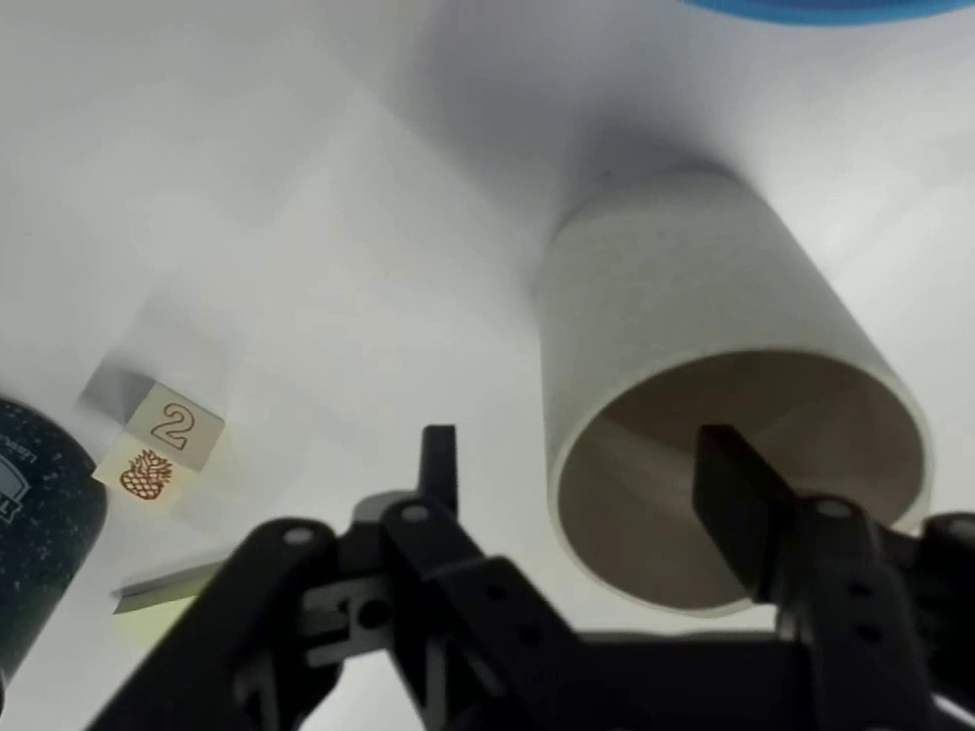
The photo places the wooden block at (160, 450) at a depth of twenty-six centimetres.
The wooden block at (160, 450) measures three centimetres across.
